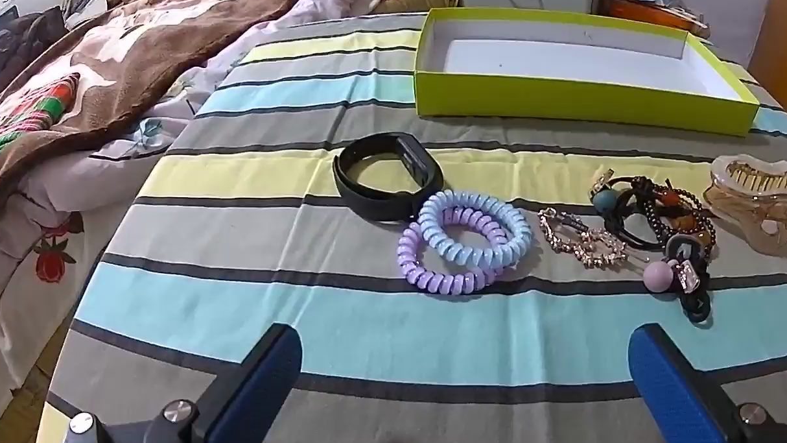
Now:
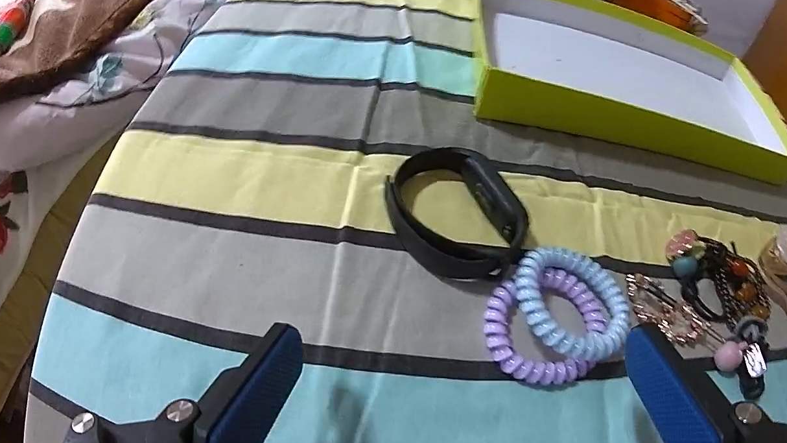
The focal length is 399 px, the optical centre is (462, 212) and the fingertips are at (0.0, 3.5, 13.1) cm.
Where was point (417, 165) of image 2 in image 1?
[359, 148]
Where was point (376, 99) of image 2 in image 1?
[342, 114]
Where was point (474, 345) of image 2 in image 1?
[391, 266]
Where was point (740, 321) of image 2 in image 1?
[669, 241]
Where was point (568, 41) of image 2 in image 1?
[519, 50]
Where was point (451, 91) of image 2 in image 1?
[403, 101]
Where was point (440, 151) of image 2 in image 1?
[376, 136]
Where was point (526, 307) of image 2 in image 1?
[428, 233]
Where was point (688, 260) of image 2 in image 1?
[607, 193]
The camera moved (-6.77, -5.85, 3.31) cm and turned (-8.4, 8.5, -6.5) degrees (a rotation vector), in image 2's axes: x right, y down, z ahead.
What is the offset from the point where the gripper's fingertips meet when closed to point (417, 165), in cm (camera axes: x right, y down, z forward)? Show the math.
Match in image 1: (359, 148)
Lens distortion: small
Corrected for the turn = (359, 148) rotated by (8.4, -8.5, 6.5) degrees = (300, 65)
Disparity in x = 300 − 417 = -117 px
Pixels from centre = 300 − 462 = -162 px
Depth = (focal length × move right − pixels from centre × move ahead) ÷ disparity = (399 × (-6.77) − (-162) × 3.31) ÷ (-117) = (-2701.23 − (-536.22)) ÷ (-117) = -2165.01 ÷ (-117) = 18.5 cm
Right of the camera = (x − centre x) × depth ÷ focal length = (417 − 462) × 18.5 ÷ 399 = -2.1 cm
Down from the camera = (y − centre y) × depth ÷ focal length = (165 − 212) × 18.5 ÷ 399 = -2.2 cm
From the fingertips = (right, down, depth) − fingertips = (-2.1, -2.2, 18.5) − (0.0, 3.5, 13.1) = (-2.1, -5.7, 5.4) cm
Between the fingers? no
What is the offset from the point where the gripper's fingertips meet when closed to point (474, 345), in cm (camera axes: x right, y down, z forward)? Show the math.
Match in image 1: (391, 266)
Lens distortion: small
Corrected for the turn = (391, 266) rotated by (8.4, -8.5, 6.5) degrees = (326, 196)
Disparity in y = 196 − 345 = -149 px
Pixels from centre = 196 − 212 = -16 px
Depth = (focal length × move down − pixels from centre × move ahead) ÷ disparity = (399 × (-5.85) − (-16) × 3.31) ÷ (-149) = (-2334.15 − (-52.96)) ÷ (-149) = -2281.19 ÷ (-149) = 15.3 cm
Right of the camera ≈ 0.5 cm
Down from the camera ≈ 5.3 cm
From the fingertips = (right, down, depth) − fingertips = (0.5, 5.3, 15.3) − (0.0, 3.5, 13.1) = (0.5, 1.8, 2.2) cm
Between the fingers? no
